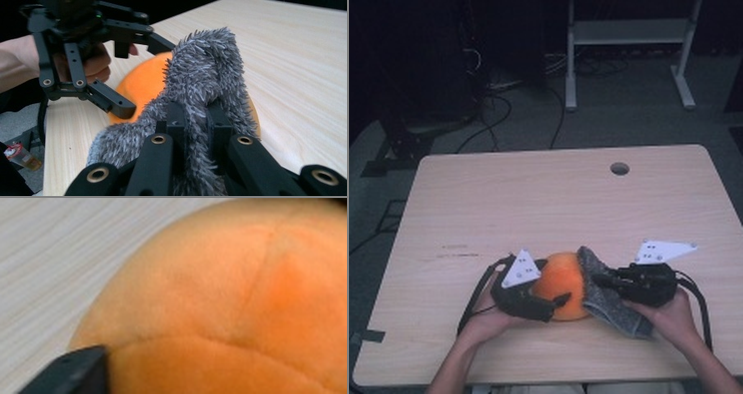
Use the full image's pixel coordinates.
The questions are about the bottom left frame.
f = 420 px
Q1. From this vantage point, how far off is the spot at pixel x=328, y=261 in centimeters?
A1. 8.6 cm

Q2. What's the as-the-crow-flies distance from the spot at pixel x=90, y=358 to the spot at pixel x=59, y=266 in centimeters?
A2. 19.3 cm

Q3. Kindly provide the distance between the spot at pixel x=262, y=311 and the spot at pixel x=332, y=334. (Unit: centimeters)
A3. 1.5 cm

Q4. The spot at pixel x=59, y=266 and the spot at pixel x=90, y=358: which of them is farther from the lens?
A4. The spot at pixel x=59, y=266

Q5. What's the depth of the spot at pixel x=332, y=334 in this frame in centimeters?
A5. 8.0 cm

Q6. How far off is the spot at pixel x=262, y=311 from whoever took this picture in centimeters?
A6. 8.3 cm

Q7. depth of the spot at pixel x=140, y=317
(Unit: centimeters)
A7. 9.2 cm

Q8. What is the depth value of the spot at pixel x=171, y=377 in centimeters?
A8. 8.5 cm

